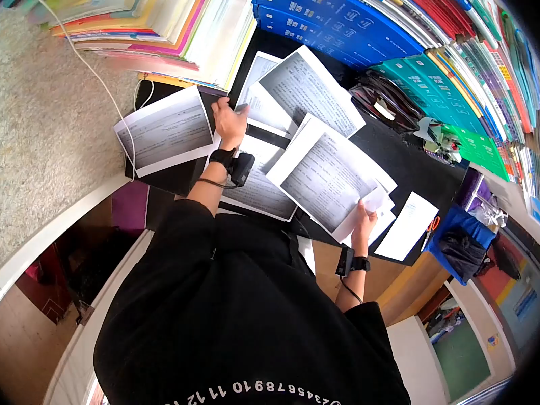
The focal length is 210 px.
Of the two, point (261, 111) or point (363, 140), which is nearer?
point (261, 111)

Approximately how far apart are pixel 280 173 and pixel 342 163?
175 millimetres

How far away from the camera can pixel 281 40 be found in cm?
43.3

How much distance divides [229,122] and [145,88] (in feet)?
1.015

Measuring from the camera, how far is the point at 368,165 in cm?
48.7

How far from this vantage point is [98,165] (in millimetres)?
429

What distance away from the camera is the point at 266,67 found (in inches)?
18.67

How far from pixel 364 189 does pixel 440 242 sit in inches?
46.32

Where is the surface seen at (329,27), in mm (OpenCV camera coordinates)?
(132, -351, 295)

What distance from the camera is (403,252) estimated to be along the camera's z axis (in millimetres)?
814

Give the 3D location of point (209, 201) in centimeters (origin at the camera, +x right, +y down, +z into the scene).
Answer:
(-11.3, -0.1, 37.8)

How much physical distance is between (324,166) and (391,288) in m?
2.024

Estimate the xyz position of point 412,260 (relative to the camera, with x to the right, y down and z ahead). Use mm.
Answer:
(695, 284, 802)

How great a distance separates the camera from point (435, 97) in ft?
1.086

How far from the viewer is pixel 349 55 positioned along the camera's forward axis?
0.402 meters

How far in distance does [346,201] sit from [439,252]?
1298 millimetres

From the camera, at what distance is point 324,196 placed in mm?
555

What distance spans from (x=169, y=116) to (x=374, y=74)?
1.888ft

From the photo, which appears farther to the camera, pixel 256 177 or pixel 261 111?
pixel 256 177

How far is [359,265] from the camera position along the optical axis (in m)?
0.460
